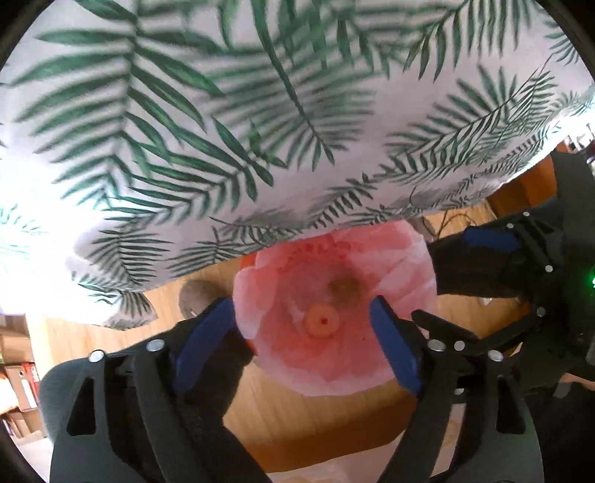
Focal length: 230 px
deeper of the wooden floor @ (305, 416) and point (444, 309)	Point (444, 309).
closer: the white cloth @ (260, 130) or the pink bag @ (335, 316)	The white cloth.
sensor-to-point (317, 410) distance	53 cm.
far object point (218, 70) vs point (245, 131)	Point (245, 131).
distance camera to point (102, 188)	9 cm.
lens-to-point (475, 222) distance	68 cm.
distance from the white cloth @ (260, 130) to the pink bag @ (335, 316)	50 cm.
